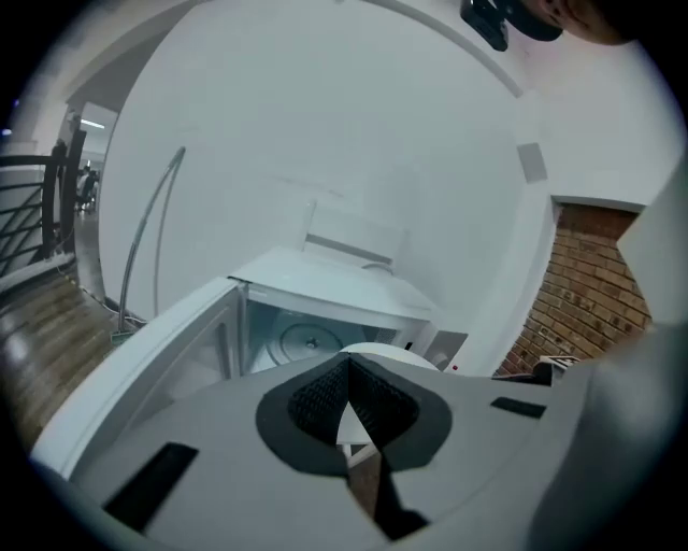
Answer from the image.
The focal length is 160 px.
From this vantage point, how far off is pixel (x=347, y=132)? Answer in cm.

around 44.2cm

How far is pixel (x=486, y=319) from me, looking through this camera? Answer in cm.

around 72.8cm

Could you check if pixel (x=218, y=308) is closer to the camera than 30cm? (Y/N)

Y

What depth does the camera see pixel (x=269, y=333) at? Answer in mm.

around 389mm

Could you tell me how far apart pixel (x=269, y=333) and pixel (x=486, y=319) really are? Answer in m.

around 1.048m

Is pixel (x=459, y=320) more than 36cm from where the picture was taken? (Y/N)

Y

